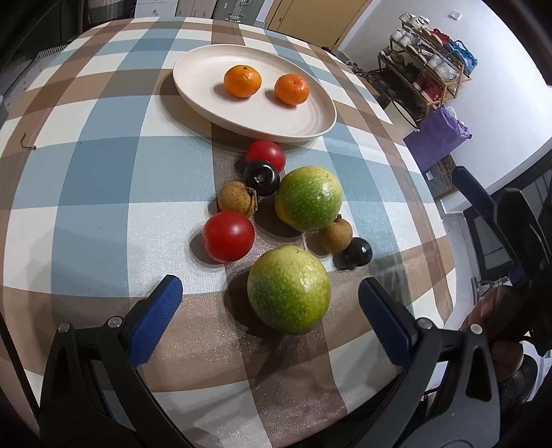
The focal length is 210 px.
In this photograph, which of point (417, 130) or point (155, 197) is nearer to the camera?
point (155, 197)

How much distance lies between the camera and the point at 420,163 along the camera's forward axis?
1.31 meters

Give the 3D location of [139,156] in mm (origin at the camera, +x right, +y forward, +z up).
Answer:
(-121, 164, 54)

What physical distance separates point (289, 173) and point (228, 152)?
7.3 cm

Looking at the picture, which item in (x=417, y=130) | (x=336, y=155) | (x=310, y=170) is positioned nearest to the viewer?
(x=310, y=170)

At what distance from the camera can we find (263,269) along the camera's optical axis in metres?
0.12

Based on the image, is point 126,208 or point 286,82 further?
point 286,82

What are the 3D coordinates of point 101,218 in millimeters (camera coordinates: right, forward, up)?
(-135, 130, -2)

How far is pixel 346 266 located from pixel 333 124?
0.570ft

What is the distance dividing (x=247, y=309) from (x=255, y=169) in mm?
110

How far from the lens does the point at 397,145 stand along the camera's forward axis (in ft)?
1.29

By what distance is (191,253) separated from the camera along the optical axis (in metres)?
0.15

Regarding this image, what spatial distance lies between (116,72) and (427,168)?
186.4 centimetres

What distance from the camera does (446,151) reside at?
111.1 cm

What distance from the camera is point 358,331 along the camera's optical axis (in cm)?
17.6

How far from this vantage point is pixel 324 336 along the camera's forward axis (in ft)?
0.53

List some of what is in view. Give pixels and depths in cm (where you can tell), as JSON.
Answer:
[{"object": "purple bag", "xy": [442, 134], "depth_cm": 104.7}, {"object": "cream plate", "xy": [207, 100]}, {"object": "shoe rack", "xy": [424, 62]}]

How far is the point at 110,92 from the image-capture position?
0.18 metres
